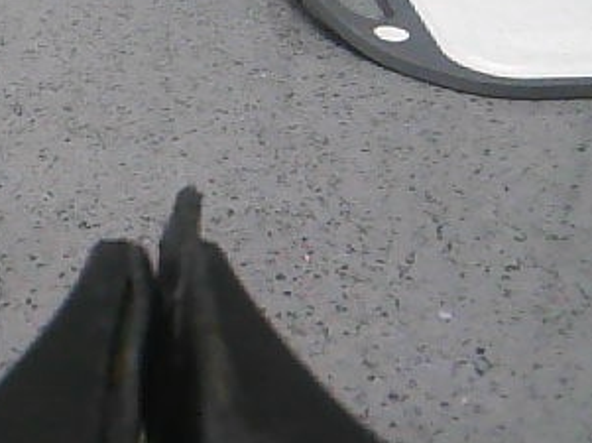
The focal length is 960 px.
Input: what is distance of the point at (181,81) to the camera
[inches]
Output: 15.8
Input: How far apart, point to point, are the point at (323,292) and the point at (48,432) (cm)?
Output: 22.8
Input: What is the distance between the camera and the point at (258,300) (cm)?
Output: 29.7
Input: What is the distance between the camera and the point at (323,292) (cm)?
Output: 30.2
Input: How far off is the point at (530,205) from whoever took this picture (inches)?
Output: 13.7
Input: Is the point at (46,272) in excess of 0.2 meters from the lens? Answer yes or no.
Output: Yes.
